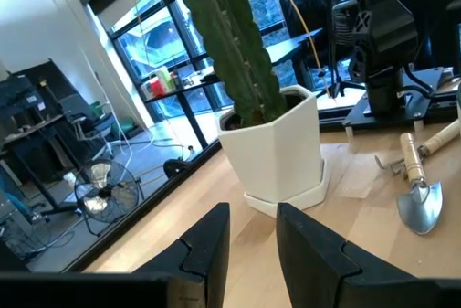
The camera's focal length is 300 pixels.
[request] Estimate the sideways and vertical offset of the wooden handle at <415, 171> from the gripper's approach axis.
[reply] Right 21.7 centimetres, then down 7.3 centimetres.
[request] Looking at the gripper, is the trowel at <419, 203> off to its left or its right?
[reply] Right.
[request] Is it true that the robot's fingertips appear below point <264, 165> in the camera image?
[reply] Yes.
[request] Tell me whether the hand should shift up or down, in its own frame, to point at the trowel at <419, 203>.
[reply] Down.
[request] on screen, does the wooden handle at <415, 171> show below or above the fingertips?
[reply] Above.
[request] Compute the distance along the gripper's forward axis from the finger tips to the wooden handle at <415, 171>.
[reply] 23.1 centimetres.
